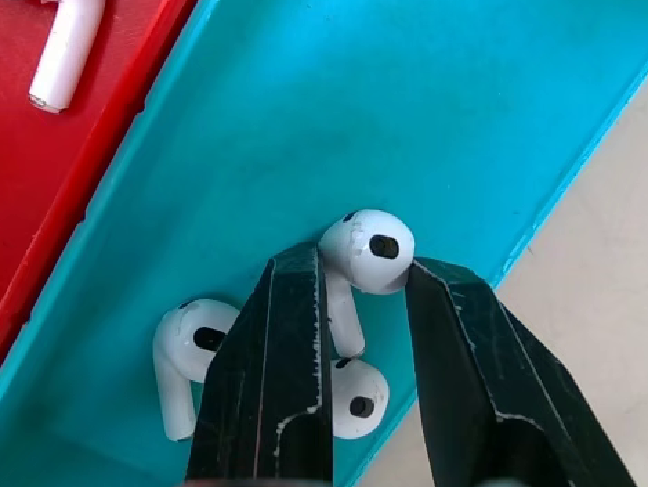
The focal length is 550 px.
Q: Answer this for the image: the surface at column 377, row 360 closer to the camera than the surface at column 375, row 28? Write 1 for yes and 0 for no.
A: 0
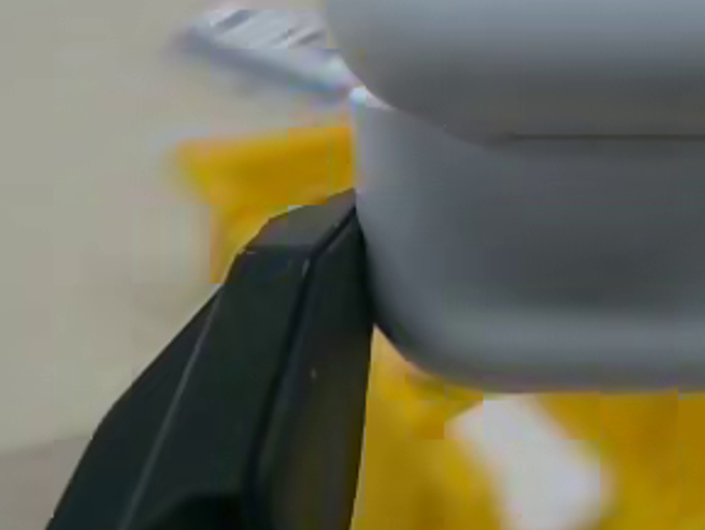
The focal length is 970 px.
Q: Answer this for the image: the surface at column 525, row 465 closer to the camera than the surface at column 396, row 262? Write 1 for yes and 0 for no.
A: 0
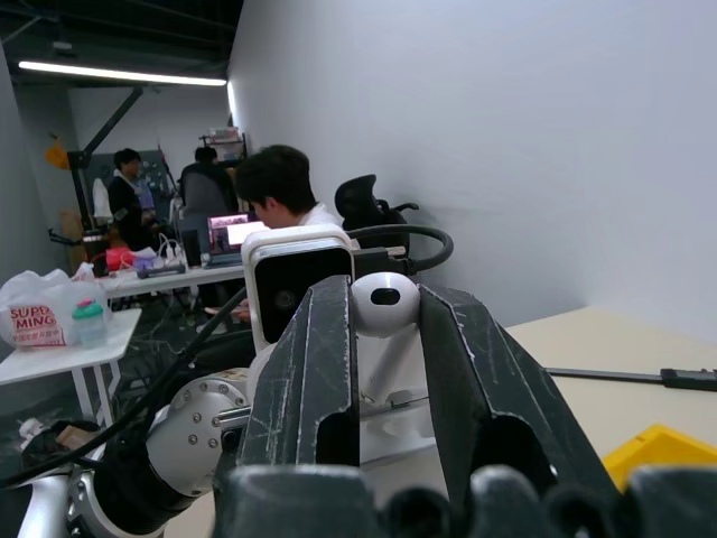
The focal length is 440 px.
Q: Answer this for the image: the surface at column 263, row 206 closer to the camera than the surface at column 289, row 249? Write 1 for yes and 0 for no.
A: 0
